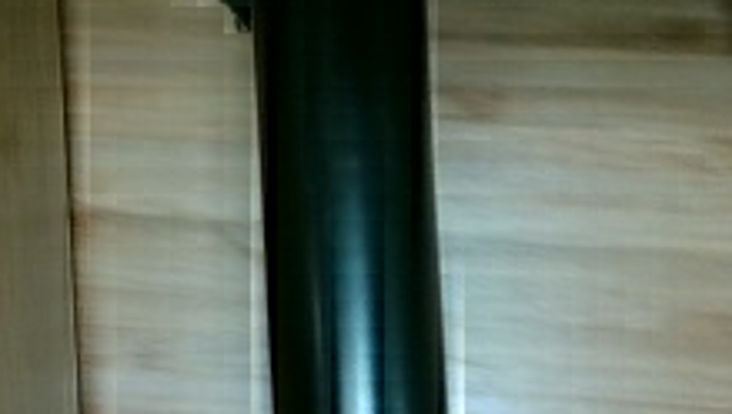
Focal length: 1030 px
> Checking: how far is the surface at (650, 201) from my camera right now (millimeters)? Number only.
198
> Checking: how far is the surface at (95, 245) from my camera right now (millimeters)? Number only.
192
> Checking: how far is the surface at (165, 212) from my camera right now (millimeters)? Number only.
193
